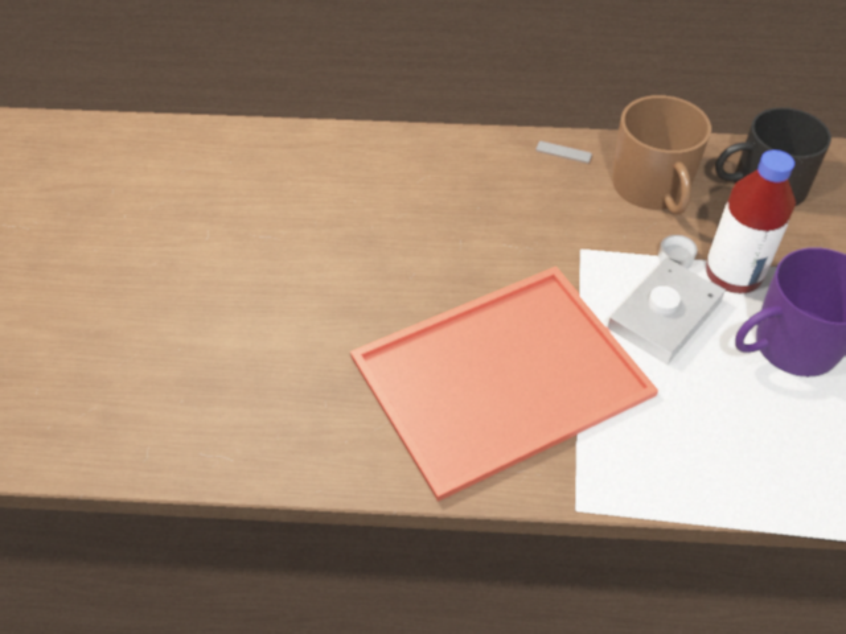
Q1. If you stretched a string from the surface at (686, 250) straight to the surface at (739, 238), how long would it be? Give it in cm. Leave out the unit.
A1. 10

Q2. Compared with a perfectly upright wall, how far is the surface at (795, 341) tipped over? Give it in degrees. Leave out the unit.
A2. 2

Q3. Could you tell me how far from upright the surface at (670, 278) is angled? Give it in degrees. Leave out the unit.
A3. 89

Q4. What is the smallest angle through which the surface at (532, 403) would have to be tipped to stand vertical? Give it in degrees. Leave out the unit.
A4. 90

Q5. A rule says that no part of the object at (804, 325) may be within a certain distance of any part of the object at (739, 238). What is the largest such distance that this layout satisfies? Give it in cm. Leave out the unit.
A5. 3

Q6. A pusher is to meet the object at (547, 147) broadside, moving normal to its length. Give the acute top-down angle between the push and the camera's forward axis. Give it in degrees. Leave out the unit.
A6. 20

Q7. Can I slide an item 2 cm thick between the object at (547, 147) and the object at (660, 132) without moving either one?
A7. Yes.

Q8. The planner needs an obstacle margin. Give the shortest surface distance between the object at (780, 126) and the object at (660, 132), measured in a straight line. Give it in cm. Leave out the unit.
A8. 2

